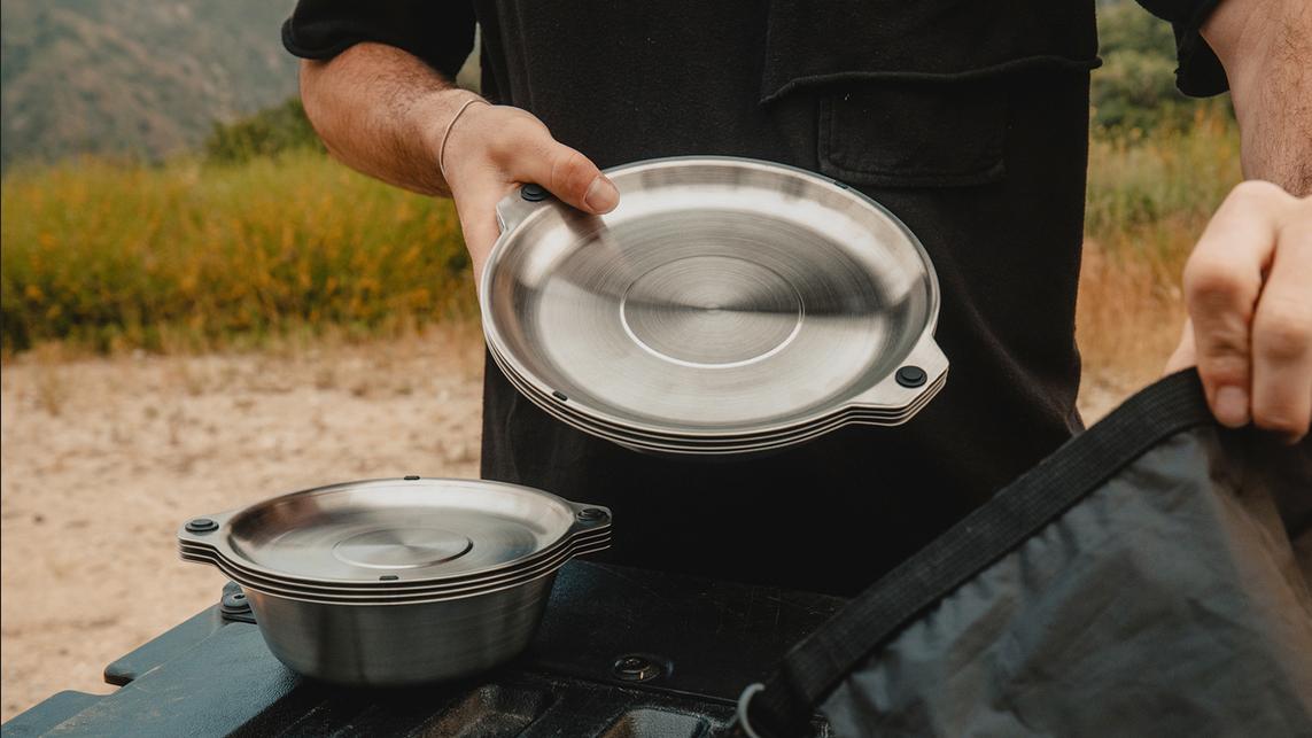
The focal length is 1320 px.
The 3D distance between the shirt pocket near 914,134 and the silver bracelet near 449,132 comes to 27.8 centimetres.
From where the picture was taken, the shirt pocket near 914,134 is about 77.6 centimetres away.
